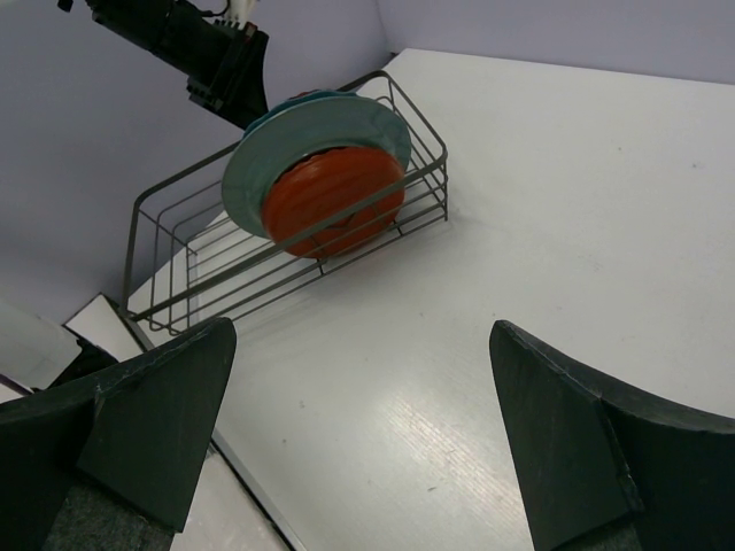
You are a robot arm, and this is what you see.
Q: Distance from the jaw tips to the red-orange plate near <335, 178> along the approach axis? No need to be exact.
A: 280 mm
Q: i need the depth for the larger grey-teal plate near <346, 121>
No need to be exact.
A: 438 mm
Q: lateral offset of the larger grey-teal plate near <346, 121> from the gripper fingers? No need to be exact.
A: 27 mm left
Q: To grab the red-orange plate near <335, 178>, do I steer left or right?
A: left
